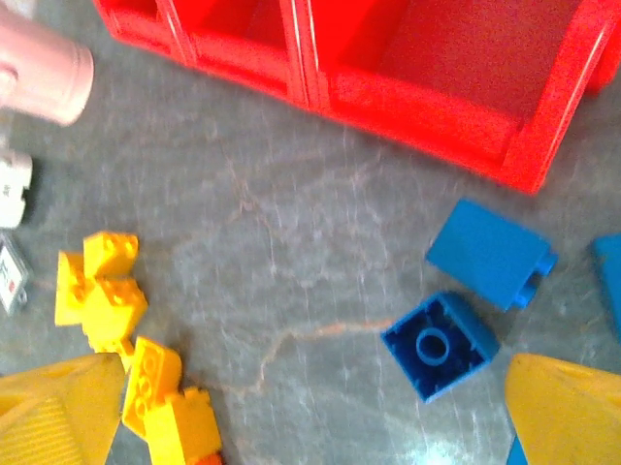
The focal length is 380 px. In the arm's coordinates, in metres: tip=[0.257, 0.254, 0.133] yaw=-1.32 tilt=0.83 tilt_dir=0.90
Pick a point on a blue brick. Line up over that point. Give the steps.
Blue brick: pixel (441, 344)
Going straight down, the gripper lands at: (416, 340)
Gap right in the image ≈ 0.008 m
Gap up in the image ≈ -0.002 m
Image right, in the arm's axes = (cos(yaw), sin(yaw)) = (cos(-1.32), sin(-1.32)) = (0.248, -0.969)
Image up, in the arm's axes = (-sin(yaw), cos(yaw)) = (0.969, 0.248)
Move = gap right · image right + gap up · image up = 0.008 · (0.248, -0.969) + (-0.002) · (0.969, 0.248) = (0.000, -0.008) m
Target = tip + move = (0.257, 0.254) + (0.000, -0.008) = (0.257, 0.246) m
Distance to move = √(0.000² + (-0.008)²) = 0.008 m
Lined up before the move (within 0.02 m)? 0.008 < 0.02, so yes
